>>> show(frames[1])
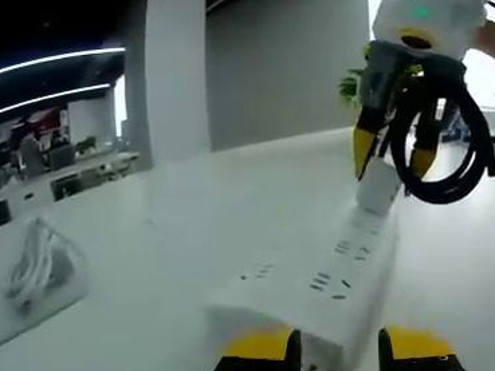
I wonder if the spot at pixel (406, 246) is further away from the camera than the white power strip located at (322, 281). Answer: Yep
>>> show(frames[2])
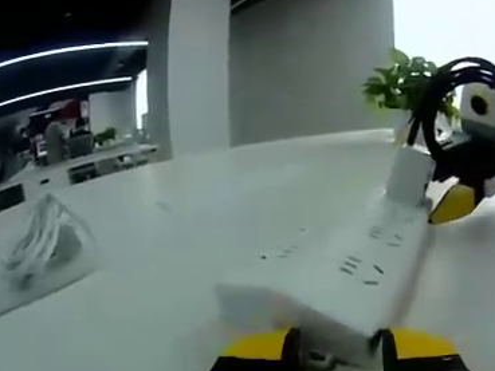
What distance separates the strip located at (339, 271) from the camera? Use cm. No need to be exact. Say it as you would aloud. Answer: Twelve centimetres
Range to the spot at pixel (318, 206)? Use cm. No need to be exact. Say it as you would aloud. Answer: Thirty-three centimetres
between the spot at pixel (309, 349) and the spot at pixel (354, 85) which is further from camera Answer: The spot at pixel (354, 85)
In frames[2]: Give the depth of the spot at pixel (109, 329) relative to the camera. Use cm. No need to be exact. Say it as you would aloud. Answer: Fourteen centimetres
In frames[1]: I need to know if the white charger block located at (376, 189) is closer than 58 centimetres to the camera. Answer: Yep
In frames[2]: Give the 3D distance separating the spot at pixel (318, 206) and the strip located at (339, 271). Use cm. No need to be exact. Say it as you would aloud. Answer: Twenty-one centimetres
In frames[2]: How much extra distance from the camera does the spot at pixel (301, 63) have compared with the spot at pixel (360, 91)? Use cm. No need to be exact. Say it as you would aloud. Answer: Thirty-eight centimetres
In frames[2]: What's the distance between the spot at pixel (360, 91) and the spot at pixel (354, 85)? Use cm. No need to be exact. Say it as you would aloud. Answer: Nine centimetres
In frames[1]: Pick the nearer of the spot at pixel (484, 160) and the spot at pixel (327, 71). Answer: The spot at pixel (484, 160)
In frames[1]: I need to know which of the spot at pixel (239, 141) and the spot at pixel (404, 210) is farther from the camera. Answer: The spot at pixel (239, 141)
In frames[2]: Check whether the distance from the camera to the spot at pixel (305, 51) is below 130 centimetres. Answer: Nope
